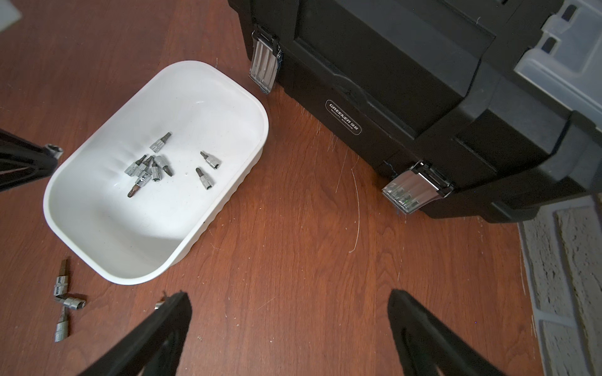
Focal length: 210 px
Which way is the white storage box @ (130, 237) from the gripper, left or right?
left
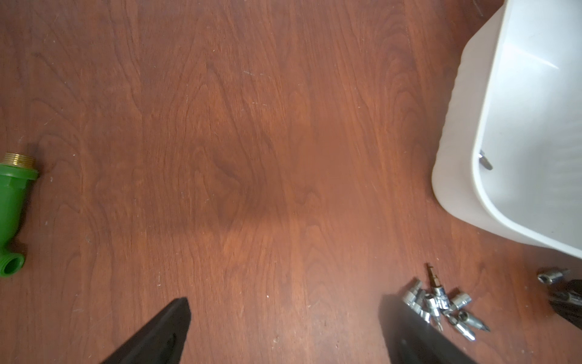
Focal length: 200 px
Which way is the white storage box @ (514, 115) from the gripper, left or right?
right
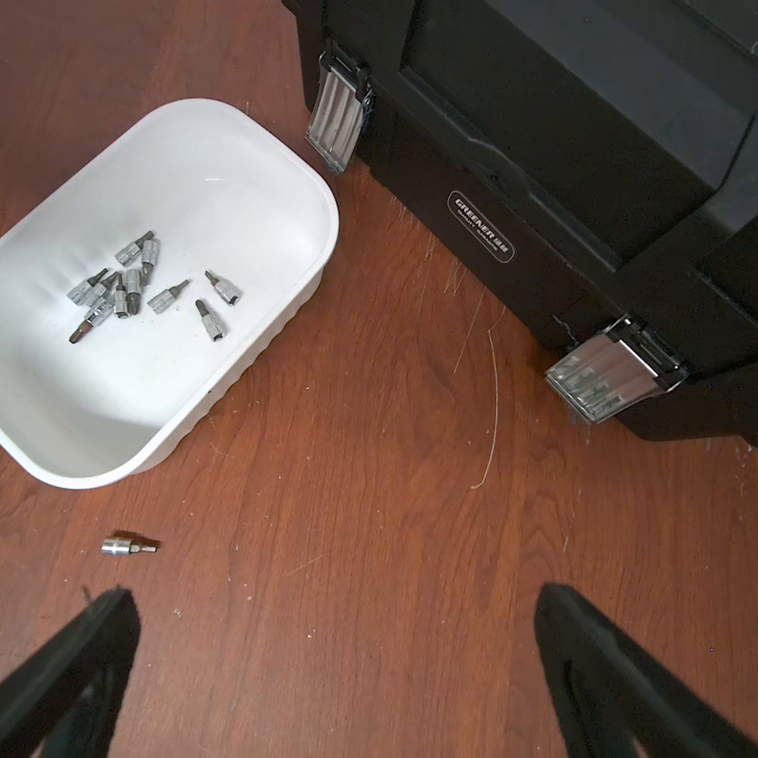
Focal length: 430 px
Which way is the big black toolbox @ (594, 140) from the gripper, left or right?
right
